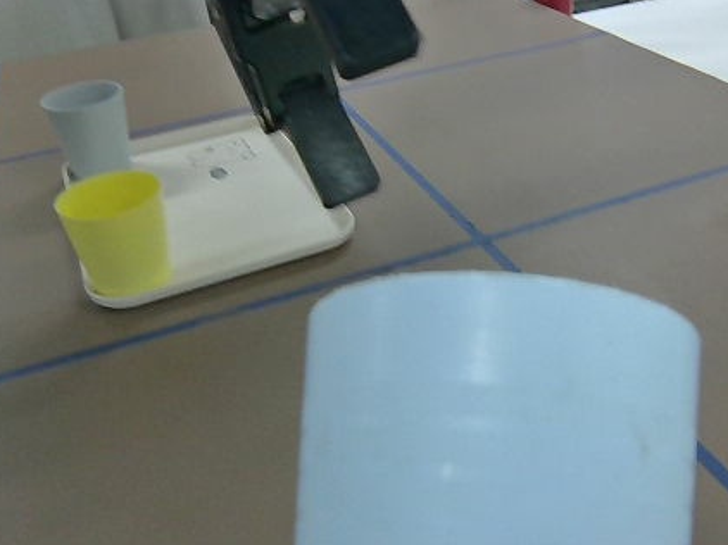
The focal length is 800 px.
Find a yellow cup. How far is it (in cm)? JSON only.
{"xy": [112, 211], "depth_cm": 62.6}
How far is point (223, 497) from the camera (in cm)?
44.6
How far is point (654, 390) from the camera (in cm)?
10.6
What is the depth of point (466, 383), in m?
0.101
